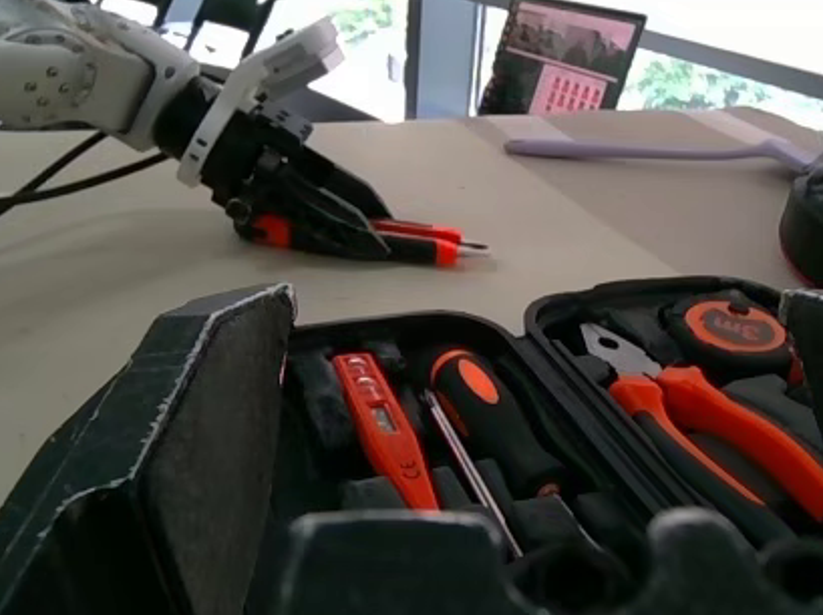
Is less or more of the case at column 172, row 567 found on the photo's left half than on its right half? more
If you faced the camera, which of your ears, right or left, would be farther from the case at column 172, row 567? left
